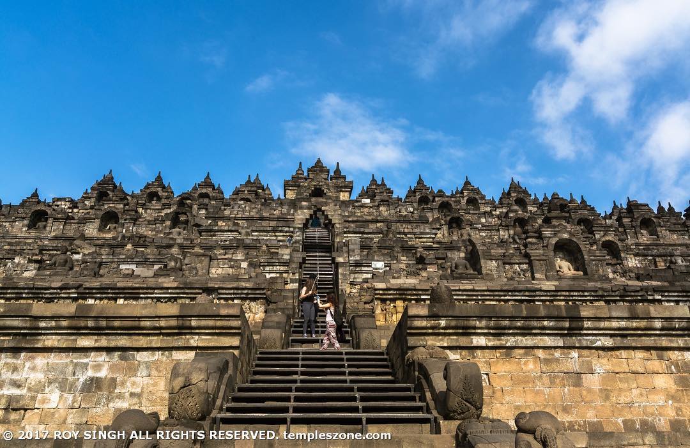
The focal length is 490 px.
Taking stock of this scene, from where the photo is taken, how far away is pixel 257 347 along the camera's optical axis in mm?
10664

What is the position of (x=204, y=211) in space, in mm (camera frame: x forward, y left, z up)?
(36500, 10401, 943)

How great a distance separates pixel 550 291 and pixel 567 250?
845 cm

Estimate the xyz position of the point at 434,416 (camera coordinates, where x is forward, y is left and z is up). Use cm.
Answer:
(733, -133, -285)

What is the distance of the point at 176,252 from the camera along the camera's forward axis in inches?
953

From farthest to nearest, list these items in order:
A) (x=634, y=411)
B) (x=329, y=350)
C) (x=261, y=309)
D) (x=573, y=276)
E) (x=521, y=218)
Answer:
(x=521, y=218)
(x=573, y=276)
(x=261, y=309)
(x=329, y=350)
(x=634, y=411)

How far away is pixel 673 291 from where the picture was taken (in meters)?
19.7

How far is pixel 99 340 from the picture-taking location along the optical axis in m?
8.51

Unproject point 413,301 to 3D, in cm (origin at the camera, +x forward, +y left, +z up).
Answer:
(1781, -245, -279)

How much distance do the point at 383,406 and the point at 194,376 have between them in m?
3.01

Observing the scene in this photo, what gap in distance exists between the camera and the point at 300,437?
7113mm

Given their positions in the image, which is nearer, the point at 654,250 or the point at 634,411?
the point at 634,411

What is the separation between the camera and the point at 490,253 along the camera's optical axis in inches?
941

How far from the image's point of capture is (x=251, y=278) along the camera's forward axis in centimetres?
1867

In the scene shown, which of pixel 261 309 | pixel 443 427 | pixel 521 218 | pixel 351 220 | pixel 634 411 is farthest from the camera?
pixel 521 218

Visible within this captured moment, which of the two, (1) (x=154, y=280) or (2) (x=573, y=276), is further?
(2) (x=573, y=276)

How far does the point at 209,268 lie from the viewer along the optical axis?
22.0 meters

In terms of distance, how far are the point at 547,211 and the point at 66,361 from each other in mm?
42844

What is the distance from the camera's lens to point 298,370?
954 centimetres

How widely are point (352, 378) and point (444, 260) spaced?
47.3 feet

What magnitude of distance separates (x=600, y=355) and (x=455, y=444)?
3.92m

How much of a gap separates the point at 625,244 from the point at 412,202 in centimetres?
1592

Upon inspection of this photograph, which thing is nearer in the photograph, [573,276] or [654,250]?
[573,276]
